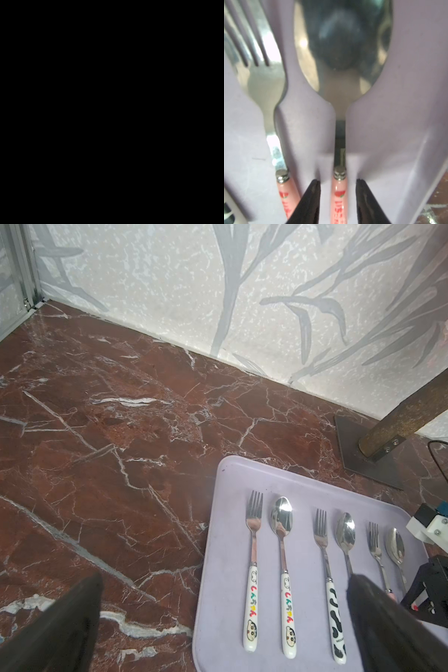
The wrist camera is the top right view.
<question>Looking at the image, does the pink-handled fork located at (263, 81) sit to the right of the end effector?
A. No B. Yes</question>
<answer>A.</answer>
